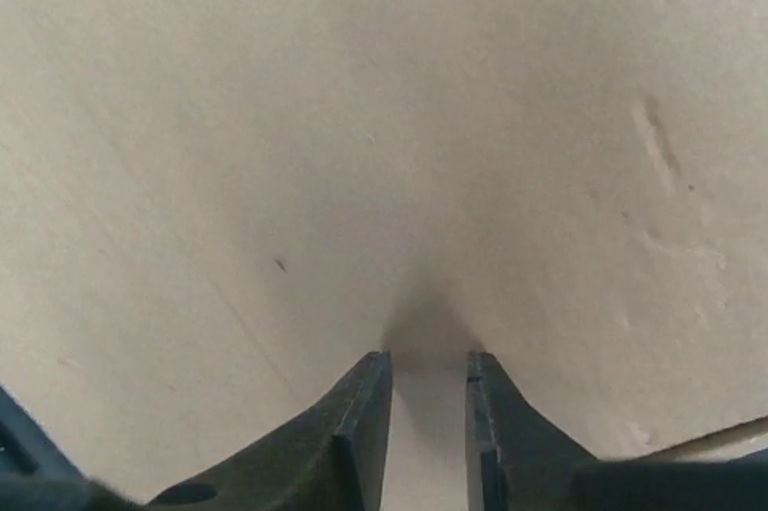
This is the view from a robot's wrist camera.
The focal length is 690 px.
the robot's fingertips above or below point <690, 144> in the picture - below
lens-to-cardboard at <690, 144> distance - 129 mm
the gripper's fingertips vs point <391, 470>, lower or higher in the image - higher
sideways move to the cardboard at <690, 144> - 51 mm right
